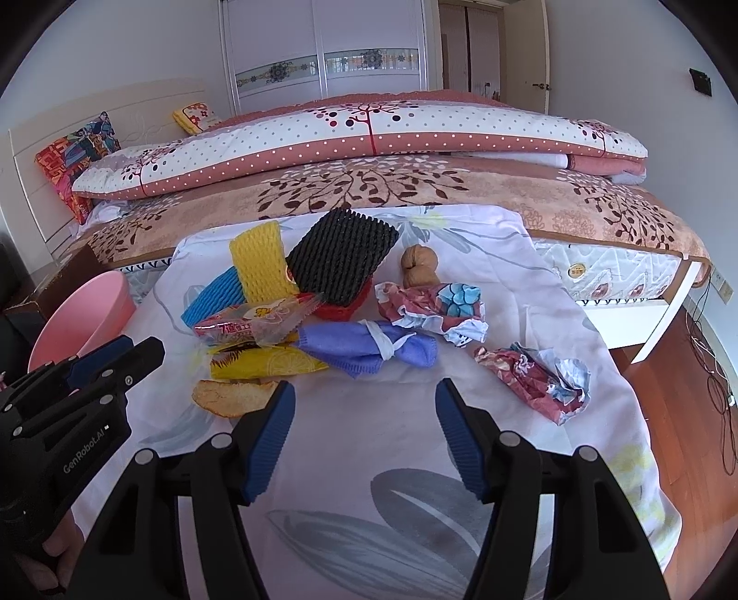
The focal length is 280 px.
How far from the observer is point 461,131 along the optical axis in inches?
18.91

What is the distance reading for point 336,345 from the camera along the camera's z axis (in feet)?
0.56

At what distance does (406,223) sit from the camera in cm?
32.5

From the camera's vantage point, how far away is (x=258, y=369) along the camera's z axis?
18.9cm

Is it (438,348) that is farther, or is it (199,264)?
(199,264)

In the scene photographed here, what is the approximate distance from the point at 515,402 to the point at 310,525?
0.487 ft

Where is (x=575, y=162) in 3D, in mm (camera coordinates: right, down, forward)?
(533, -385, 499)

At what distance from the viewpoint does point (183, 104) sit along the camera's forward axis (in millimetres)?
1121

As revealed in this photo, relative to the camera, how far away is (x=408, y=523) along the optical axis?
12.1 cm

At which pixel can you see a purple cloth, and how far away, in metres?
(363, 346), 0.179 metres

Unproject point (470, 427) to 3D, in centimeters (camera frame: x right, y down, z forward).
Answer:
(3.3, 3.7, 8.2)

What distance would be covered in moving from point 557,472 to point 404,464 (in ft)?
0.34

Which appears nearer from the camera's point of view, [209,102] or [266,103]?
[209,102]

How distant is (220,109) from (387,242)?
2490 mm

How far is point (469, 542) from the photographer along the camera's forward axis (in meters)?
0.11

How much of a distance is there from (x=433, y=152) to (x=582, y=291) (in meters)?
0.44

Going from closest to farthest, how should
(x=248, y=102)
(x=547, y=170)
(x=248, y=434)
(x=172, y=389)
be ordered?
1. (x=248, y=434)
2. (x=172, y=389)
3. (x=547, y=170)
4. (x=248, y=102)

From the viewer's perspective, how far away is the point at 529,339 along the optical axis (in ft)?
0.65
